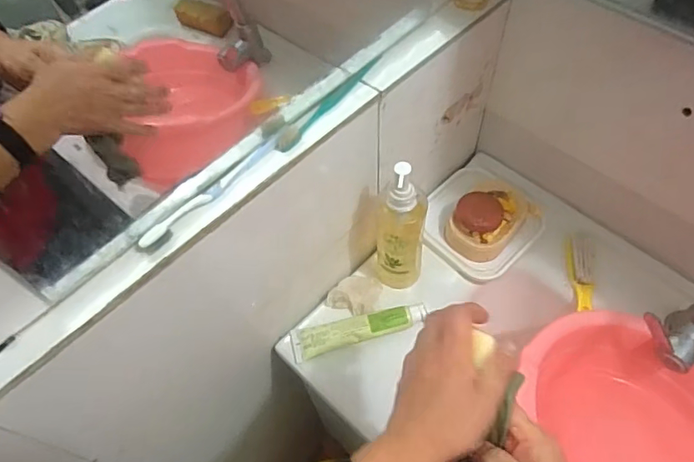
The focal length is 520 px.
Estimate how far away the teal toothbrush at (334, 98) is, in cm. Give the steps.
Opposite edges: (278, 150), (378, 56)
Actual span across the line of sight ≈ 14.4 cm
Span in the image = √((378 − 278)² + (150 − 56)²) = 137 px
Distance from the camera = focal length × actual span ÷ span in the image = 520 × 14.4 ÷ 137 = 54.7 cm
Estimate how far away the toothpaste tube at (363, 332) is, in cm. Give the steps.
Opposite edges: (291, 347), (424, 316)
Actual span across the line of sight ≈ 18.6 cm
Span in the image = √((424 − 291)² + (347 − 316)²) = 137 px
Distance from the camera = focal length × actual span ÷ span in the image = 520 × 18.6 ÷ 137 = 70.6 cm
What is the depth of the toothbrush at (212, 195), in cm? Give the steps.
Opposite edges: (138, 250), (276, 140)
Actual span across the line of sight ≈ 16.1 cm
Span in the image = √((276 − 138)² + (250 − 140)²) = 176 px
Distance from the camera = focal length × actual span ÷ span in the image = 520 × 16.1 ÷ 176 = 47.6 cm
